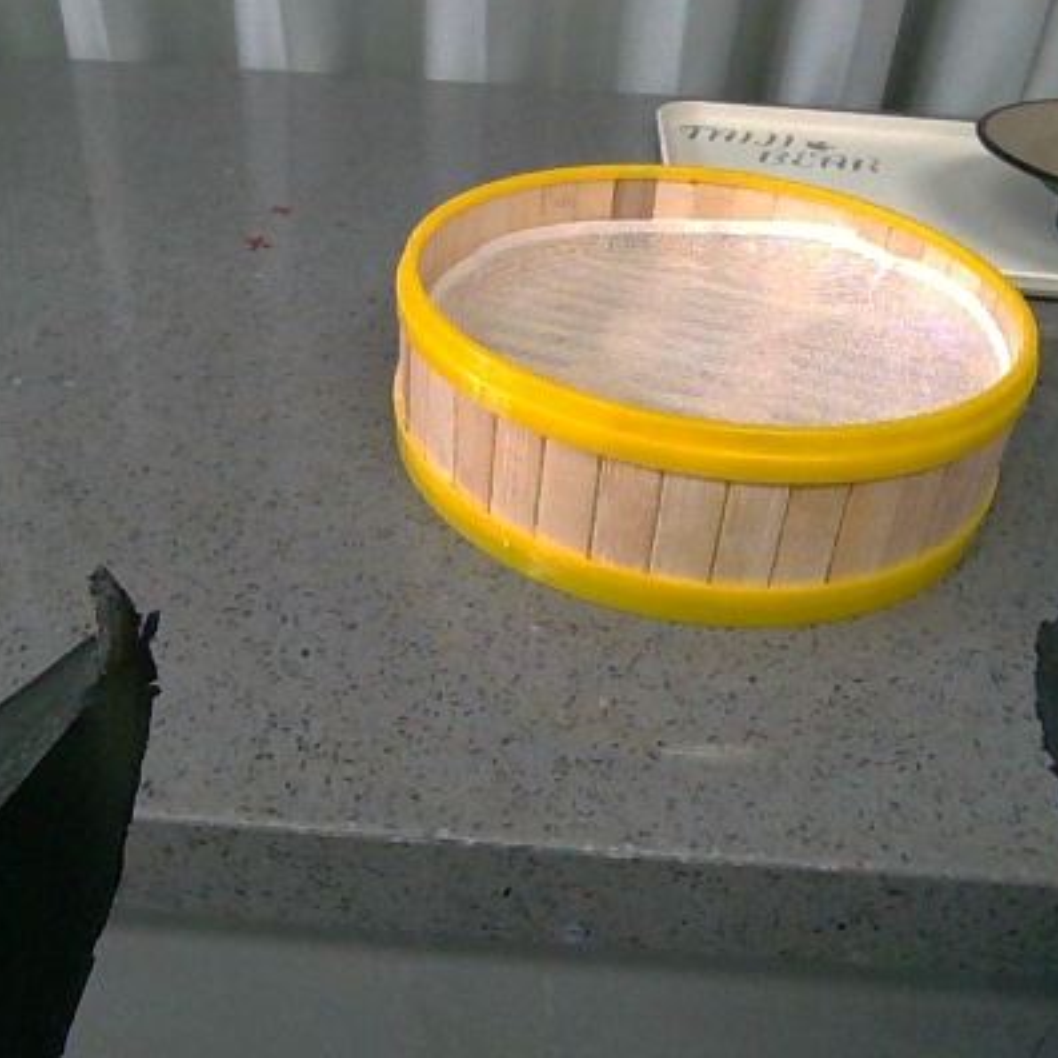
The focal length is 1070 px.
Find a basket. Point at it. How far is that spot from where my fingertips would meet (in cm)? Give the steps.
Where the fingertips would meet: pixel (581, 659), depth ≈ 10.2 cm
Basket: pixel (712, 513), depth ≈ 29.4 cm
Forward = object depth - fingertip depth = 29.4 - 10.2 = 19.2 cm
Right of the fingertips ≈ 5.3 cm
Down from the fingertips ≈ 0.0 cm
Distance = sqrt(forward^2 + right^2 + down^2) = sqrt(19.2^2 + 5.3^2 + 0.0^2) = 19.9 cm
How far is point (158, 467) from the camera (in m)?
0.370
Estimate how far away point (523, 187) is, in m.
0.440
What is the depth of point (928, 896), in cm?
24.8
